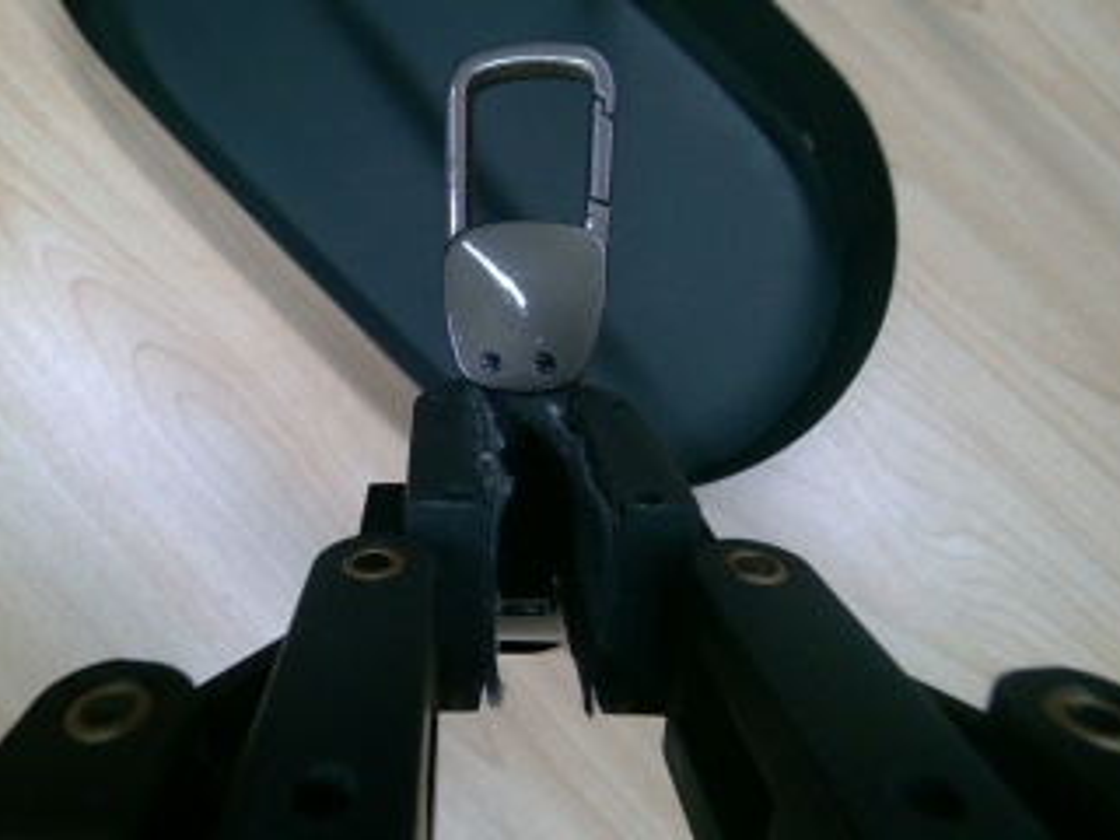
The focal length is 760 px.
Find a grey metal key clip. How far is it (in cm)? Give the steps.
Position in the image: (523, 267)
Opposite edges: (525, 390), (533, 47)
Apparent size = √((533 − 525)² + (390 − 47)²) = 343 px
True size ≈ 5.0 cm
Depth = focal length × true size / apparent size = 760 × 5.0 / 343 = 11.1 cm
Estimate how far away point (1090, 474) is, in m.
0.248
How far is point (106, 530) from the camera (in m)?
0.241
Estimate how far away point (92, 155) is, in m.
0.250
